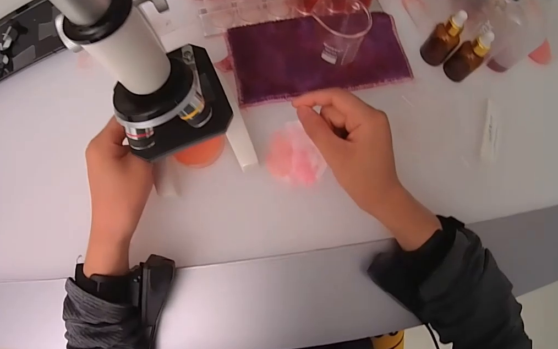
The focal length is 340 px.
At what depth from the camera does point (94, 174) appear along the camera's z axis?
0.26 metres

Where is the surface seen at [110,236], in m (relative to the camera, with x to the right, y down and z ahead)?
(-0.139, 0.050, 0.255)

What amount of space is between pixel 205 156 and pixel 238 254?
4.34 inches

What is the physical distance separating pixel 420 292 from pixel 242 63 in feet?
0.98

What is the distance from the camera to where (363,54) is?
1.224 ft

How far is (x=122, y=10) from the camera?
0.14 m

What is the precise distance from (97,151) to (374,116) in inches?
9.33

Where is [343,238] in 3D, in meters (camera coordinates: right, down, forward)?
(0.066, 0.062, 0.336)

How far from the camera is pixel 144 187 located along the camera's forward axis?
275 mm

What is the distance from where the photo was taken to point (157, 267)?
0.29 m

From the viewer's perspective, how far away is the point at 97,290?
251mm

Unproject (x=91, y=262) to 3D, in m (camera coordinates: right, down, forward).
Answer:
(-0.164, 0.076, 0.258)

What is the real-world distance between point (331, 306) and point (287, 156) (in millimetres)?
228

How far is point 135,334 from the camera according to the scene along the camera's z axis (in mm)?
277

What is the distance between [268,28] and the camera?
370mm

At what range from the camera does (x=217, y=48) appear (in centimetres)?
37.8
